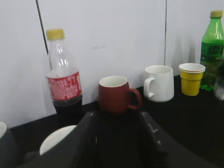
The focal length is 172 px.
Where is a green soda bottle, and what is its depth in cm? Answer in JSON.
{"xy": [211, 49], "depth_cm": 51.7}
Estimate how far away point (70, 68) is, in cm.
32.7
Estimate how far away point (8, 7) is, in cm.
37.9
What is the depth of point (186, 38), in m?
0.669
